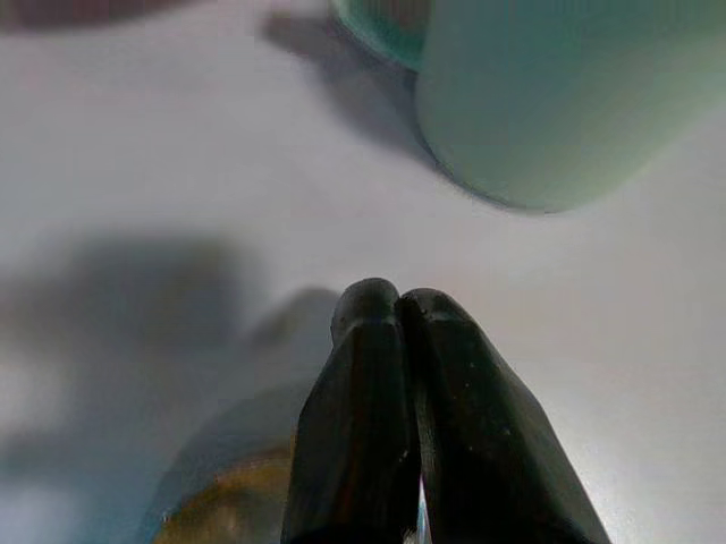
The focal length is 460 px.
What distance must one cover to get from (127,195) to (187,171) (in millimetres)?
19

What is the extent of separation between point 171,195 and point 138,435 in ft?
0.222

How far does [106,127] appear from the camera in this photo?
0.469ft

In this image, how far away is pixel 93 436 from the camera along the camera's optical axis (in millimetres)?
114

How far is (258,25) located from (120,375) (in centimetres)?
12.5

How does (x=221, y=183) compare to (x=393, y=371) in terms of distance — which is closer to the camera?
(x=393, y=371)

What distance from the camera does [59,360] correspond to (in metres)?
0.119

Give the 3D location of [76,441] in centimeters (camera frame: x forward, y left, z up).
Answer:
(11.4, 7.1, -4.3)

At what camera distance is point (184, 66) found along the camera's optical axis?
15.4 centimetres

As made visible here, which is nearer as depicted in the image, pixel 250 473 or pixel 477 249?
pixel 250 473

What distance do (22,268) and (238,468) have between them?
81mm

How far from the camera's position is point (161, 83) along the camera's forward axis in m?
0.151

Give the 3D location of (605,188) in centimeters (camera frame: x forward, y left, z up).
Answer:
(13.9, -7.4, 2.4)

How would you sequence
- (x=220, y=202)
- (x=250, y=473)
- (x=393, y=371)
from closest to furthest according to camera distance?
(x=393, y=371) → (x=250, y=473) → (x=220, y=202)

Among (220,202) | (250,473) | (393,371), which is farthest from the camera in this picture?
(220,202)

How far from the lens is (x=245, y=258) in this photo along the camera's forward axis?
133 millimetres

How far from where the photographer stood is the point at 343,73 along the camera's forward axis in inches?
6.20

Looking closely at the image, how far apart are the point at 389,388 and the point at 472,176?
100 mm

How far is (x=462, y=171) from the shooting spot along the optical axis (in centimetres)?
14.7

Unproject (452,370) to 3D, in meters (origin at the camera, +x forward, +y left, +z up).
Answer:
(0.065, -0.013, -0.015)

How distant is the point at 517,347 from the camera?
0.128 meters

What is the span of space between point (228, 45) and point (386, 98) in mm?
58

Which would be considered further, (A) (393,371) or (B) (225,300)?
(B) (225,300)
